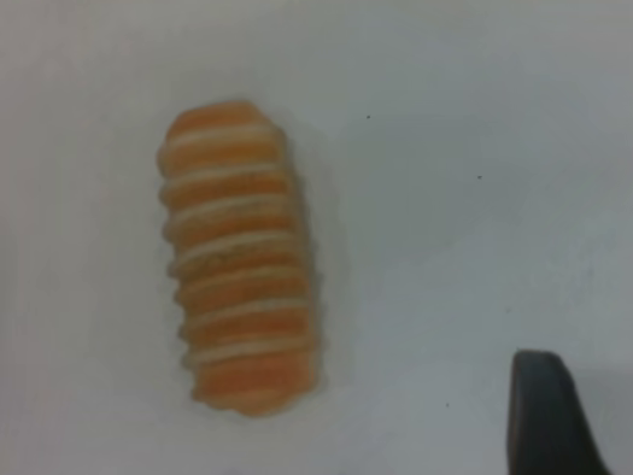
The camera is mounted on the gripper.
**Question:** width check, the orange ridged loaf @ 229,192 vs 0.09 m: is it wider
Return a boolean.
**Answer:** false

